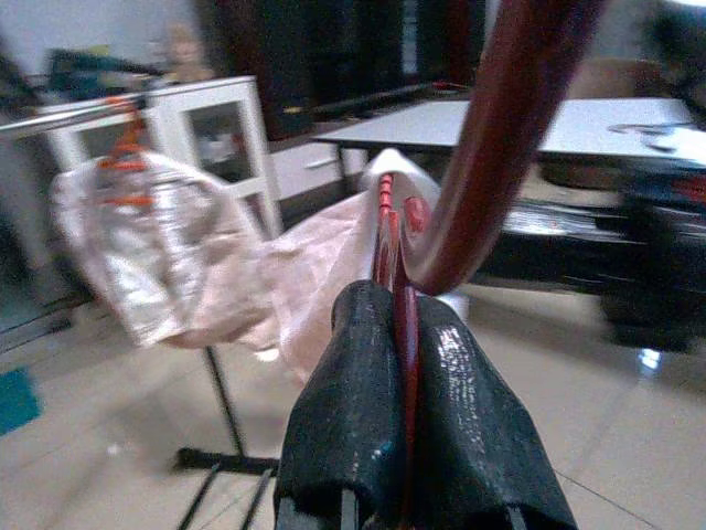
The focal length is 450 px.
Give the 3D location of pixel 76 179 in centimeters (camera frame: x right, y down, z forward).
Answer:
(-47.2, -14.1, 75.1)

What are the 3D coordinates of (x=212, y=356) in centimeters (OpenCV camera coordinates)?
(-30.0, 19.1, 92.9)

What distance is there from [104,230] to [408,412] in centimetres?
82.7

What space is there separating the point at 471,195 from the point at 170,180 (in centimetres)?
75.3

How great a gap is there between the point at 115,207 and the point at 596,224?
0.78m

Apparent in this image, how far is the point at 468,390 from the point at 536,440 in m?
0.01

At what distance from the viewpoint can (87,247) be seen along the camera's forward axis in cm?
75.5

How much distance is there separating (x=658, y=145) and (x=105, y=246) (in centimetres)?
104.6

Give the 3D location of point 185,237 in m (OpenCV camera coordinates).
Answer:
(-0.285, -0.043, 0.746)

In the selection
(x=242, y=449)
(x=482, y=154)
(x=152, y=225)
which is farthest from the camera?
(x=242, y=449)

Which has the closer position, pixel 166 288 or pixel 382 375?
pixel 382 375

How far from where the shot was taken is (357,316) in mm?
74

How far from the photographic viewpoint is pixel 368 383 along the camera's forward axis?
0.06 metres

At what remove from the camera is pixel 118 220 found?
759mm

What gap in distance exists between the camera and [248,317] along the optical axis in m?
0.77

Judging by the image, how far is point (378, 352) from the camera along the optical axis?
0.07 metres

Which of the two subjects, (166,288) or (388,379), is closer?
(388,379)

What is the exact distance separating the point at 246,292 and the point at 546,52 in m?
0.75

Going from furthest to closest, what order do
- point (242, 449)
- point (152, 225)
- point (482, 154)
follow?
point (242, 449), point (152, 225), point (482, 154)

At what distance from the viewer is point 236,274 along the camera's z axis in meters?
0.76

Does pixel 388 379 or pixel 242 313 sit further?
pixel 242 313

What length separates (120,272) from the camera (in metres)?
0.77

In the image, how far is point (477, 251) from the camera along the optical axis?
0.207ft
